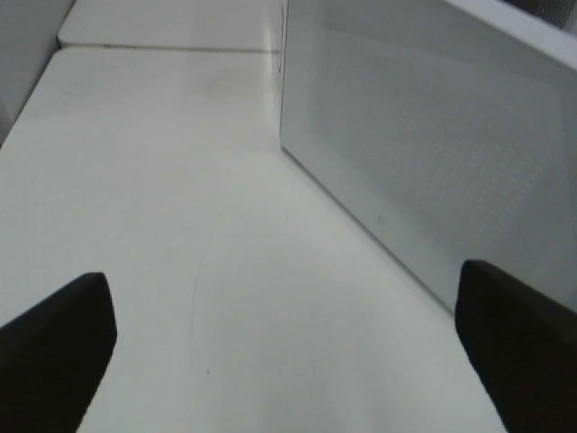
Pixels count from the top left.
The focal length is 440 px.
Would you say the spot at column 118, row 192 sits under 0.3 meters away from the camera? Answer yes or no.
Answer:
no
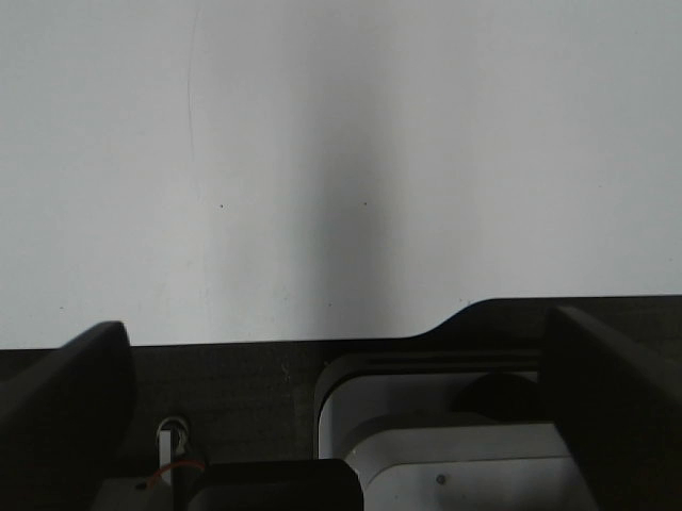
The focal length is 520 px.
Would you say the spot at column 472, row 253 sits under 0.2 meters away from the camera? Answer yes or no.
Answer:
no
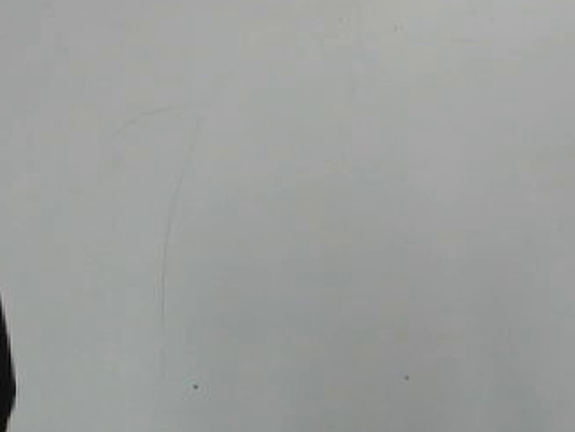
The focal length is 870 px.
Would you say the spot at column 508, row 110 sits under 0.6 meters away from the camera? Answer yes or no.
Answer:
yes
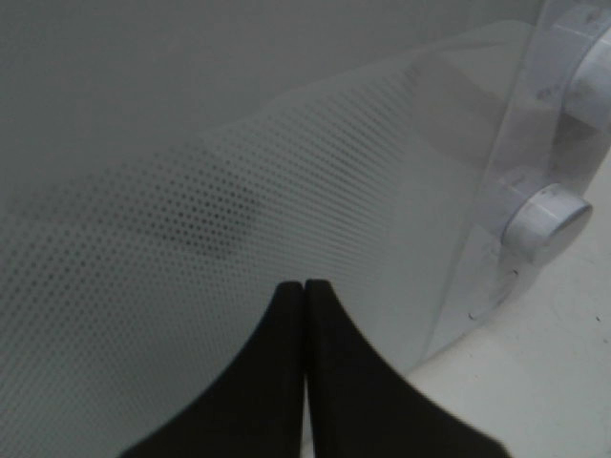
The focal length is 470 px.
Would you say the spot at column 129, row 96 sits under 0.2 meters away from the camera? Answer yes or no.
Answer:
yes
